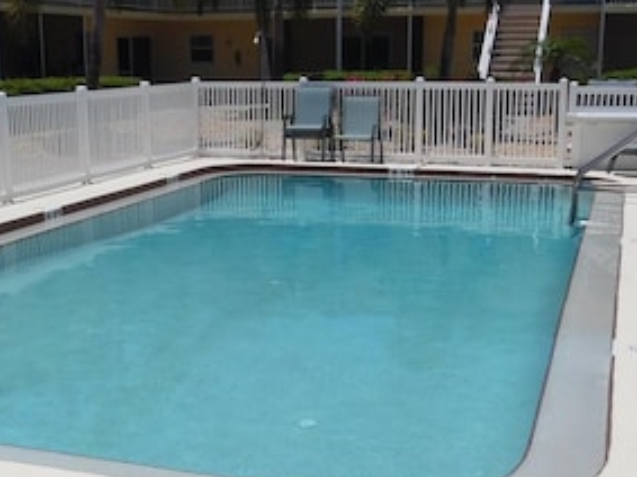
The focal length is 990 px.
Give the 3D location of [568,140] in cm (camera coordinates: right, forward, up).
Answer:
(374, 1525, 147)

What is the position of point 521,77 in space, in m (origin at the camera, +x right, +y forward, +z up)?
(4.78, 24.07, 3.82)

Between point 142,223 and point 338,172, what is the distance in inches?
166

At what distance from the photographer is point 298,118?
649 inches

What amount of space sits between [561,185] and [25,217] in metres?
7.51

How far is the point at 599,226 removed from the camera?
1099cm

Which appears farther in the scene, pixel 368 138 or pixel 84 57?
pixel 84 57

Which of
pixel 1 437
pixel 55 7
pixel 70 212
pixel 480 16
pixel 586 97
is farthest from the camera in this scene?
pixel 480 16

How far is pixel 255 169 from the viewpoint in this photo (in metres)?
15.7

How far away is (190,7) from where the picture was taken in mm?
28223

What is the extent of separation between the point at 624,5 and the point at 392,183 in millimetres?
13661

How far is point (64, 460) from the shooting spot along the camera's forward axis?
439 cm

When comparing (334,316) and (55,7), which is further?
(55,7)

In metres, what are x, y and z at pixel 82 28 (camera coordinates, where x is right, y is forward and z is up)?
(-6.43, 26.61, 5.71)

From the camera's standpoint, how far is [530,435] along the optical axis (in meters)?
5.06

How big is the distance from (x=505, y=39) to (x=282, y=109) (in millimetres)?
10706

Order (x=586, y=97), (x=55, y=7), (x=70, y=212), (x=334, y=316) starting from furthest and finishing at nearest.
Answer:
(x=55, y=7) → (x=586, y=97) → (x=70, y=212) → (x=334, y=316)

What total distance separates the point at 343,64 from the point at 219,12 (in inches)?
162

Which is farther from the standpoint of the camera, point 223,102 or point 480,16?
point 480,16

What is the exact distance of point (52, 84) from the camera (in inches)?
800

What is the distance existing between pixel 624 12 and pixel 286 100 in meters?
13.9

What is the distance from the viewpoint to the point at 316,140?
1652 cm

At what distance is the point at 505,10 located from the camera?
85.5ft
